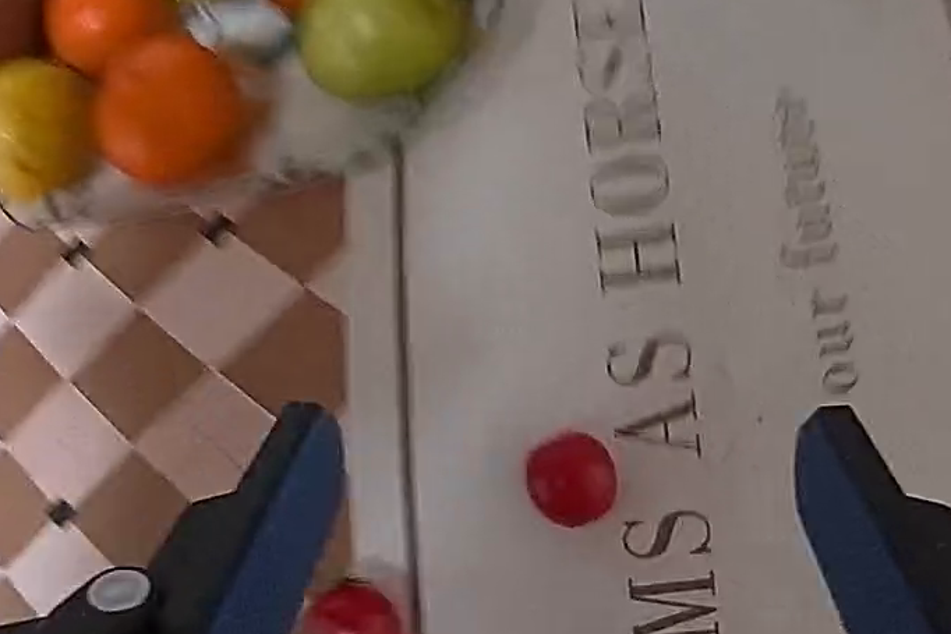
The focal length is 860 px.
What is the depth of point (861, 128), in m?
0.302
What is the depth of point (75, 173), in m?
0.336
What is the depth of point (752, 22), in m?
0.327
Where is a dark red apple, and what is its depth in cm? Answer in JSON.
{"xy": [568, 473], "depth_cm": 25.9}
